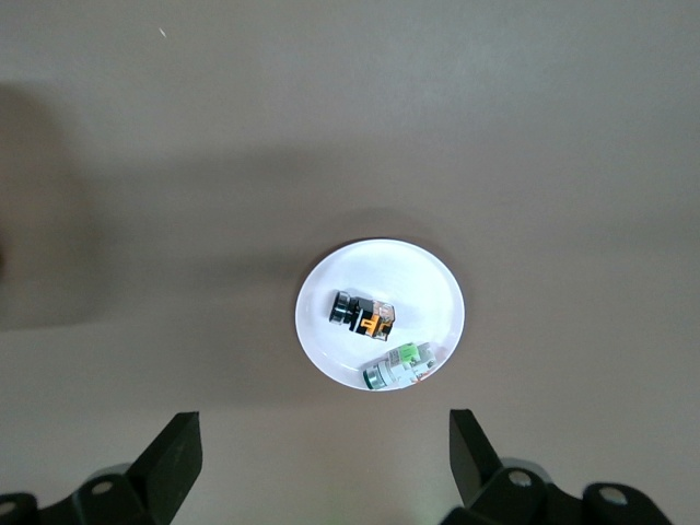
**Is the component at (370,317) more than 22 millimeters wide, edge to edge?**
yep

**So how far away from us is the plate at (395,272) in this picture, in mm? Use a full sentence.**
The plate at (395,272) has a depth from the camera of 458 millimeters.

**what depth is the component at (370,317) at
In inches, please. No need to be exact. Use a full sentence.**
The component at (370,317) appears at a camera distance of 17 inches.

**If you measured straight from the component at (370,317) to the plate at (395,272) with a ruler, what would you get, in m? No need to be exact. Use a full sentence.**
In the real scene, the component at (370,317) and the plate at (395,272) are separated by 0.06 meters, point to point.

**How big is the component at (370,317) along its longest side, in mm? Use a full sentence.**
In real life, the component at (370,317) is about 65 millimeters long.

